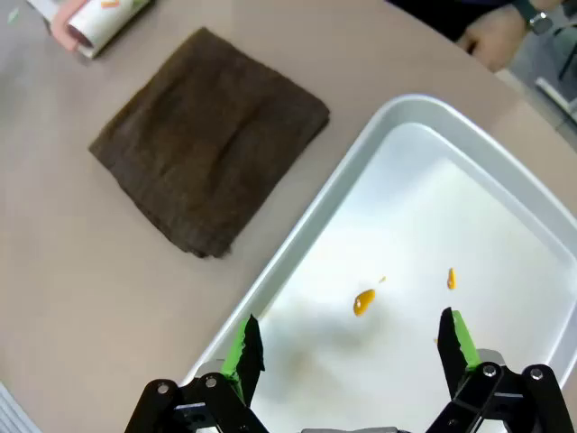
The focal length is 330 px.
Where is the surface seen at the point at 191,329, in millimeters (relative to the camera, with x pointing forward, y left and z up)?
(240, 71, -80)

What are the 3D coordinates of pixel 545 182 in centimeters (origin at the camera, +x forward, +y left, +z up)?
(25.1, -26.1, 4.4)

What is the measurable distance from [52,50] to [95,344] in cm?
35.0

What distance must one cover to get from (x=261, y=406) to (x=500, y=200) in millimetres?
266

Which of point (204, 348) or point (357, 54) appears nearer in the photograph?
point (204, 348)

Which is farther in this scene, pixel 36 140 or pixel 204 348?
pixel 36 140

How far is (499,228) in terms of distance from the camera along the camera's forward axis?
0.802 feet

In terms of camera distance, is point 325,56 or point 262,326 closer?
point 262,326

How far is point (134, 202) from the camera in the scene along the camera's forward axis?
0.817 ft

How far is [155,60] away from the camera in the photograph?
28.0 centimetres

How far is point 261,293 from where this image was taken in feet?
0.744

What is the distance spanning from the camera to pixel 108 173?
263 millimetres

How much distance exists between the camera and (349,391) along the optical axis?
0.748ft

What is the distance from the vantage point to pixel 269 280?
22.5cm

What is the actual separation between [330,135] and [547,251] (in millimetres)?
234

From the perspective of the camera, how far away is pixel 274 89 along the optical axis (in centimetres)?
25.8

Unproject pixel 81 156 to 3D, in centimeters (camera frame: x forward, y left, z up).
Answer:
(26.7, 19.1, 6.6)

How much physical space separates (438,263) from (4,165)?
45.3 cm

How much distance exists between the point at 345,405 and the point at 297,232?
140 mm

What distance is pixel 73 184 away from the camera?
26.2 centimetres

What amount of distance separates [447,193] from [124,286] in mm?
278
